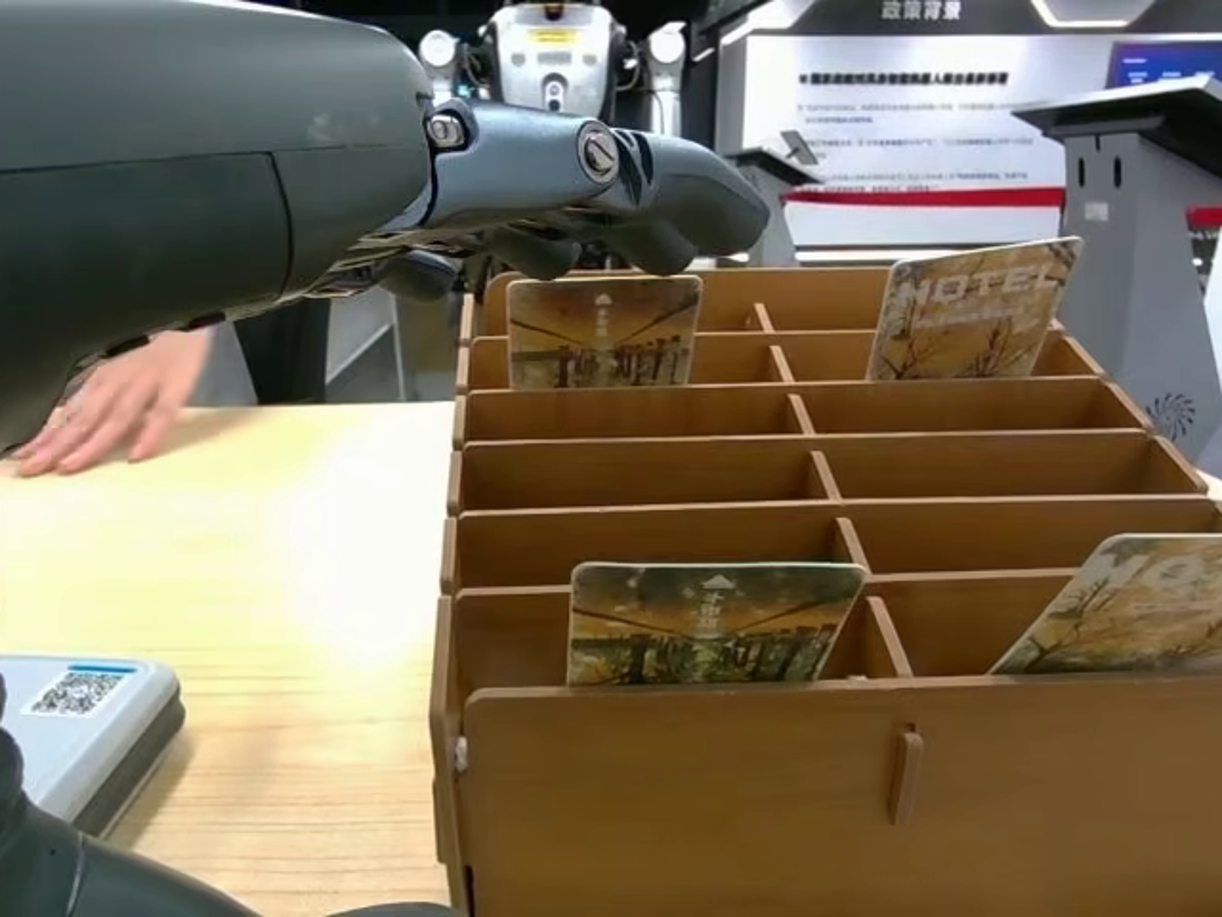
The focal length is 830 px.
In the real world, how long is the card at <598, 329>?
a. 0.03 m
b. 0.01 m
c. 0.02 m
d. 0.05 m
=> d. 0.05 m
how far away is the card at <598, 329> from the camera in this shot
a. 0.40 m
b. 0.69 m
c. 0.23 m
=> c. 0.23 m
